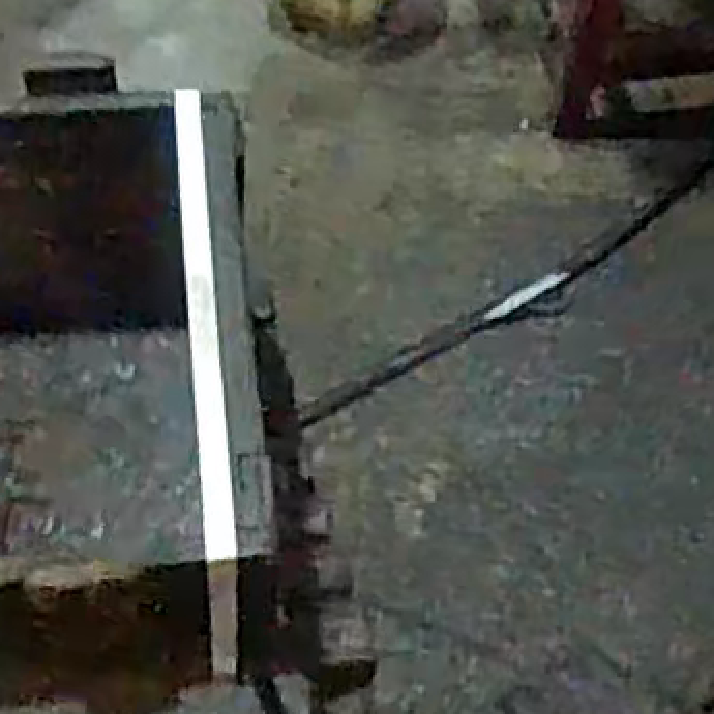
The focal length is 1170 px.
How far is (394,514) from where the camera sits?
1375 millimetres

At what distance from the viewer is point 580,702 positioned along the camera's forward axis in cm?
112.5

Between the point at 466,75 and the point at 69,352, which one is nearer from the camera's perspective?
the point at 69,352

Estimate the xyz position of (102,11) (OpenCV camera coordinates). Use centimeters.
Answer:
(-38.1, -51.8, 178.4)

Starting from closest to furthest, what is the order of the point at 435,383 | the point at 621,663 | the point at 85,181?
the point at 85,181
the point at 621,663
the point at 435,383

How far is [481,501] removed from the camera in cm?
138.2

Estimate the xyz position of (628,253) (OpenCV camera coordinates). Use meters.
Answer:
(0.356, -0.136, 1.533)

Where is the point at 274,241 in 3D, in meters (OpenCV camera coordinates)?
(-0.107, -0.150, 1.524)

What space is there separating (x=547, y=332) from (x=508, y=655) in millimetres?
423

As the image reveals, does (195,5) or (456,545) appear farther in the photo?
(195,5)

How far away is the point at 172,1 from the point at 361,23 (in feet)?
1.031

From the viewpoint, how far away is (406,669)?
1.268 metres

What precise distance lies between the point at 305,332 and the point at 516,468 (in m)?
0.313

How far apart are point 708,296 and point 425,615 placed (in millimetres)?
576

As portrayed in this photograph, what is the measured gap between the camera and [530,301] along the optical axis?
1.513 meters

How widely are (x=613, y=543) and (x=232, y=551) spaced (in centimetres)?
98.2

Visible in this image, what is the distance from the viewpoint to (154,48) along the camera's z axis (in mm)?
1752

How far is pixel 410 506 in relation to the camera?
137.9 centimetres

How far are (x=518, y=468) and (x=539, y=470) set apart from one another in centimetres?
2.5

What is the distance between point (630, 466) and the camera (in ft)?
4.606

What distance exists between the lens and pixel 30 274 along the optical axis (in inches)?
24.81

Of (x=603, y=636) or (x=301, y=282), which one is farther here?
(x=301, y=282)

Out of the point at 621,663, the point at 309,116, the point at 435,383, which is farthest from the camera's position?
the point at 309,116
